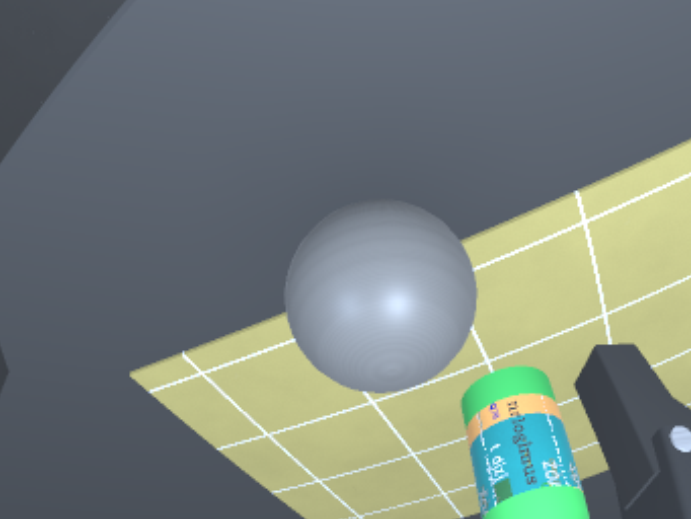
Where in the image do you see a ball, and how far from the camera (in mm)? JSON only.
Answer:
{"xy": [379, 297], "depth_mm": 149}

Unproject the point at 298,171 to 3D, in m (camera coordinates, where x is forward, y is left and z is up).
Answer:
(0.183, 0.014, 0.027)

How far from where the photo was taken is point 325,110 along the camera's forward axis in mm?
170

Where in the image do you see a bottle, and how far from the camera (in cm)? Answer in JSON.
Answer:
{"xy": [527, 489], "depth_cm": 20.8}

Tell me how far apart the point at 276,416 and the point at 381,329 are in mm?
132

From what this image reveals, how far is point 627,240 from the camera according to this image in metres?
0.209

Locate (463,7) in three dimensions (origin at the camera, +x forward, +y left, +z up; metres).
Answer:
(0.152, -0.034, 0.068)

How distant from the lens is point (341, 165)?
182mm

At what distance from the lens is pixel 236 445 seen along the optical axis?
0.912 ft

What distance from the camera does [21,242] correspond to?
19.1cm

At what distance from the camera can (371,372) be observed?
0.156m

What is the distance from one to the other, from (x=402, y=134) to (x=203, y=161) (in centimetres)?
6.1

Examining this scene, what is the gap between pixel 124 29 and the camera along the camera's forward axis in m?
0.147

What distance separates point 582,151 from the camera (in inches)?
7.28
